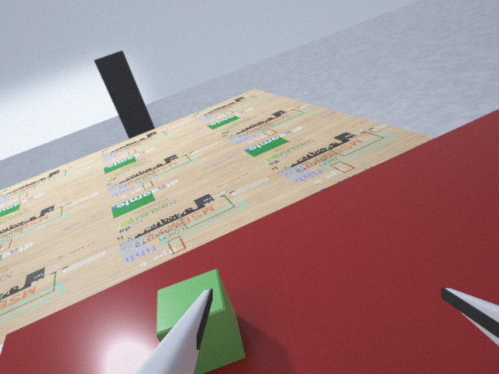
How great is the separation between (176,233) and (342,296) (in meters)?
0.189

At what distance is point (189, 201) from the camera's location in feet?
1.471

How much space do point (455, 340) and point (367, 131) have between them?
0.301 metres

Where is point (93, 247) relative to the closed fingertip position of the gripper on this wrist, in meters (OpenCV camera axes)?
(-0.186, 0.021, 0.263)

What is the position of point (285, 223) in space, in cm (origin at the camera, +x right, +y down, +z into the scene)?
(3.0, 3.1, 35.2)

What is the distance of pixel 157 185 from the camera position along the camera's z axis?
51.8 centimetres

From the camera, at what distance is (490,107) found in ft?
6.078

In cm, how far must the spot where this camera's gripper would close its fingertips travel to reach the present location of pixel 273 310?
11.6

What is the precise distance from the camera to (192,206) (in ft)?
1.431

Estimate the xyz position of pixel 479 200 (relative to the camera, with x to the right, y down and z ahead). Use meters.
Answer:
(0.167, 0.010, 0.301)

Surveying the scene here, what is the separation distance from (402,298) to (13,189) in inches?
26.53

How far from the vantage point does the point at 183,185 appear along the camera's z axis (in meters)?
0.493

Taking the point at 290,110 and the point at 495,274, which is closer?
the point at 495,274

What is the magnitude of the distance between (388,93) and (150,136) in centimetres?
201.9

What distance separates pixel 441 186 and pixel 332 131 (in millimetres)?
195

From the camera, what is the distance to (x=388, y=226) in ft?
1.002

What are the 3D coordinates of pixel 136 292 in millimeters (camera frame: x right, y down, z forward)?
(-88, 83, 325)

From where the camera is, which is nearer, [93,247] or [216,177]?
[93,247]

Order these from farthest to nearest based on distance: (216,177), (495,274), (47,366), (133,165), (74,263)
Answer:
(133,165) → (216,177) → (74,263) → (47,366) → (495,274)

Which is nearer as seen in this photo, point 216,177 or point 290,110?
point 216,177

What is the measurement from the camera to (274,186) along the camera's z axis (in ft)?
1.376

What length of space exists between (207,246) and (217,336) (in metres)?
0.134

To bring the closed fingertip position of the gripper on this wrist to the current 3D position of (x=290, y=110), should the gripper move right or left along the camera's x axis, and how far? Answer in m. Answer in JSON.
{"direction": "right", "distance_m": 0.034}

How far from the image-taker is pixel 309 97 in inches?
111.48

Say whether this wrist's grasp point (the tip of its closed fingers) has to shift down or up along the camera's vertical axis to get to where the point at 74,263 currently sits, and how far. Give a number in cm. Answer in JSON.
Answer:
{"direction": "down", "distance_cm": 3.4}

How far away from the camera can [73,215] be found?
0.513m

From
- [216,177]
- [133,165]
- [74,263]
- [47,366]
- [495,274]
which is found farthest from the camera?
[133,165]
